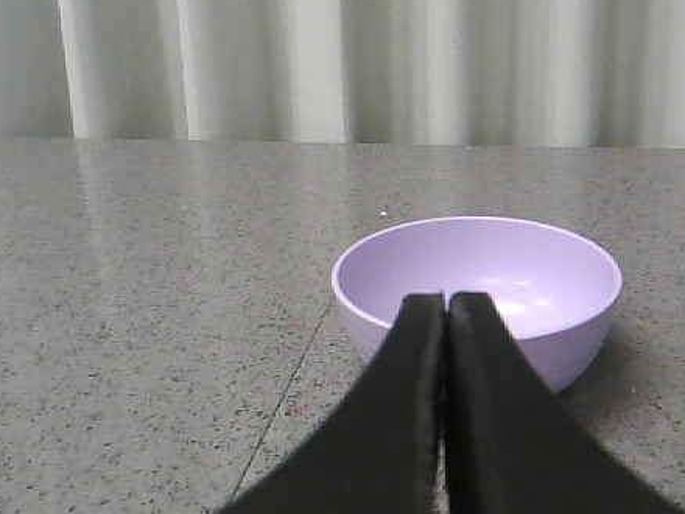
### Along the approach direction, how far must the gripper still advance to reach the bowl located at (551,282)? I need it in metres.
Approximately 0.24 metres.

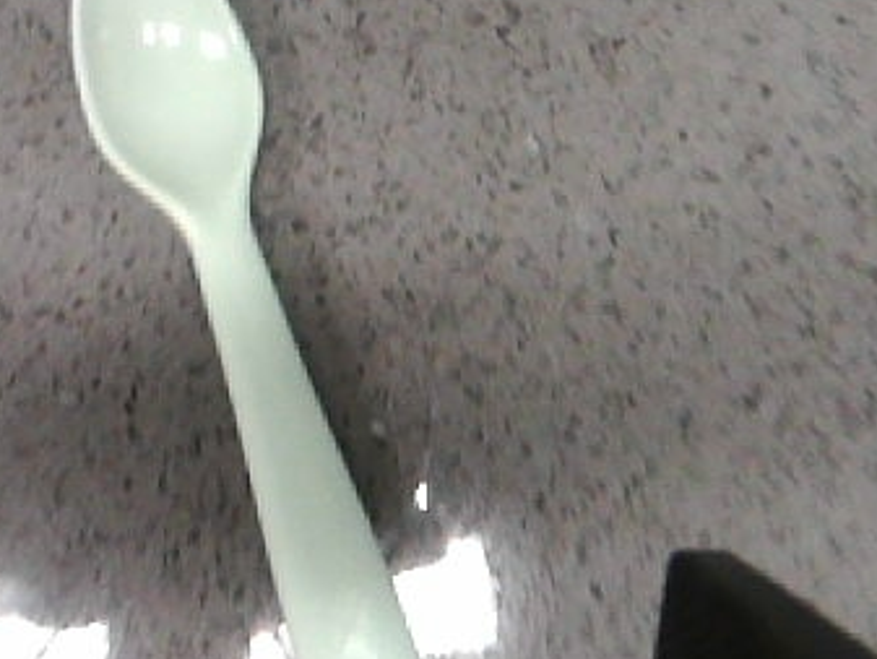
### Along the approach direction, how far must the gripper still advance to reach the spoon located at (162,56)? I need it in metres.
Approximately 0.13 metres.

